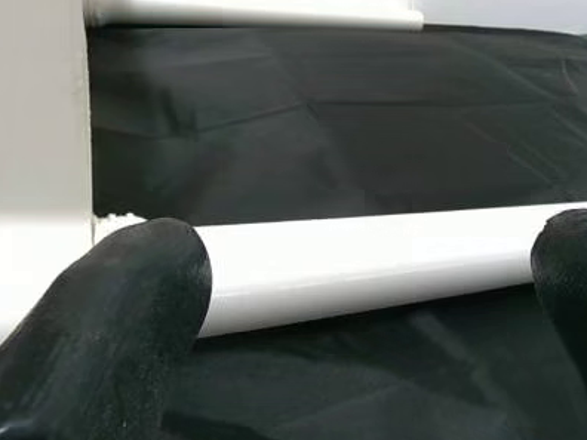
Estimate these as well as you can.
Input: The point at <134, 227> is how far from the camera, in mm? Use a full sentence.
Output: In this image, the depth of the point at <134, 227> is roughly 94 mm.
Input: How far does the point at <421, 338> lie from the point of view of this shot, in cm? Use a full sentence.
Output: The range from the camera to the point at <421, 338> is 21 cm.
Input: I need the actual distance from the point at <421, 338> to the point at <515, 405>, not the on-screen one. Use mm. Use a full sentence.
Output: A straight line from the point at <421, 338> to the point at <515, 405> would be 38 mm long.
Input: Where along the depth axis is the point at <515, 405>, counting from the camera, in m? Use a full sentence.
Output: The camera sees the point at <515, 405> at a depth of 0.18 m.
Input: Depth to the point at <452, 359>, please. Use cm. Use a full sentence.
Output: Measured from the camera, the point at <452, 359> is 20 cm away.
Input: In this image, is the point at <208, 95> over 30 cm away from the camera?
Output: yes
